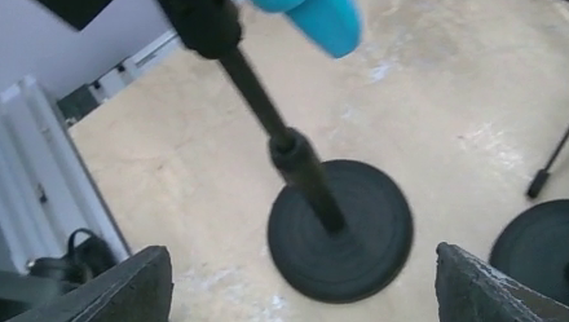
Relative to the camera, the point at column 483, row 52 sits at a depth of 18 inches.
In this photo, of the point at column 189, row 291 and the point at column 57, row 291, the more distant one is the point at column 189, row 291.
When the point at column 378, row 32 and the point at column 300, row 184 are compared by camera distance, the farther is the point at column 378, row 32.
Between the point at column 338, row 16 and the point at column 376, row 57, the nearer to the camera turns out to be the point at column 338, row 16.
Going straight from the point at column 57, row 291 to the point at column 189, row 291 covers 5 inches.
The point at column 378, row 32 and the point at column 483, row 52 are 4 inches apart.
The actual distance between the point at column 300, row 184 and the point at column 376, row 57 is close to 8 inches.
